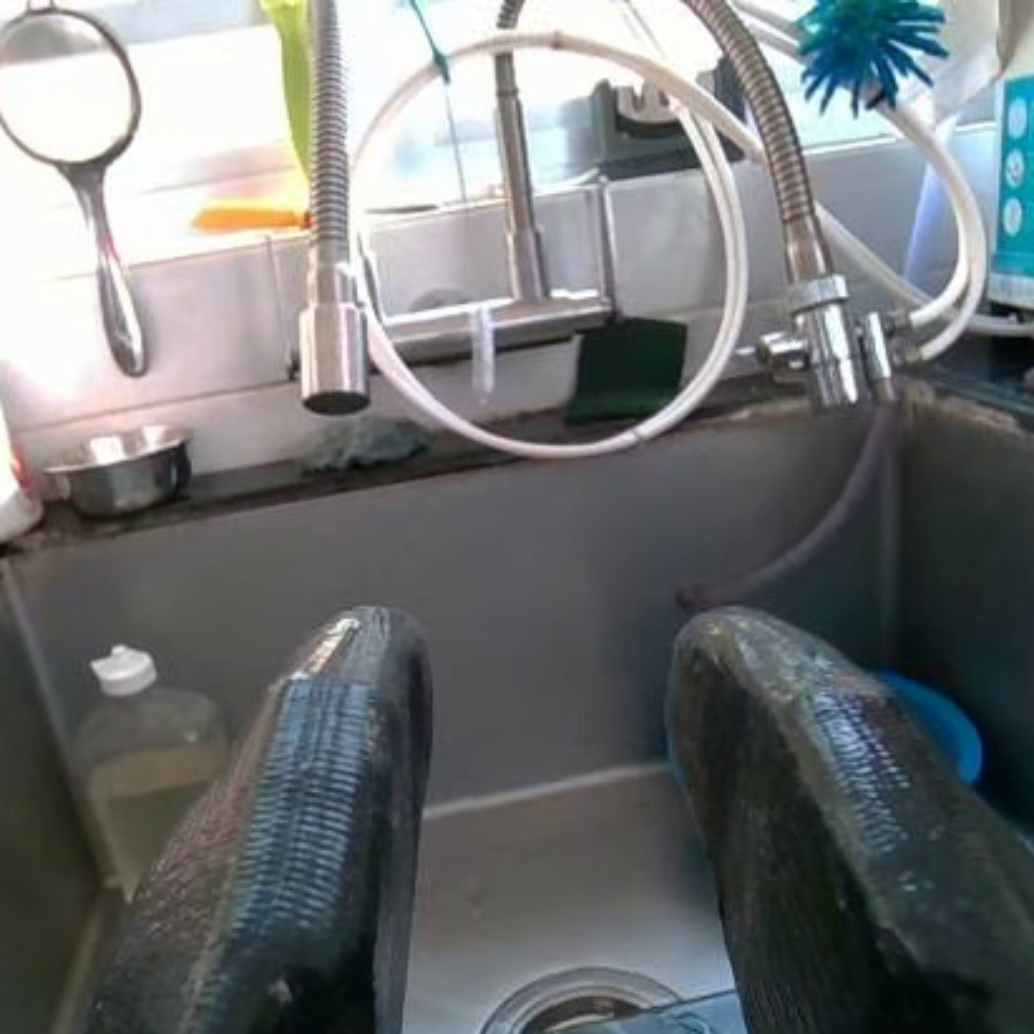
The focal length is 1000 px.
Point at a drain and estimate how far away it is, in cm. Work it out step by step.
Pixel: (577, 995)
Edge pixels: (491, 1016), (653, 981)
Span in pixels = √((653 − 491)² + (1016 − 981)²) = 166 px
Physical span ≈ 8.3 cm
Distance = focal length × physical span ÷ span in pixels = 1000 × 8.3 ÷ 166 = 50.0 cm
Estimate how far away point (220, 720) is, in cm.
56.5
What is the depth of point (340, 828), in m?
0.06
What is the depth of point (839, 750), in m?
0.07
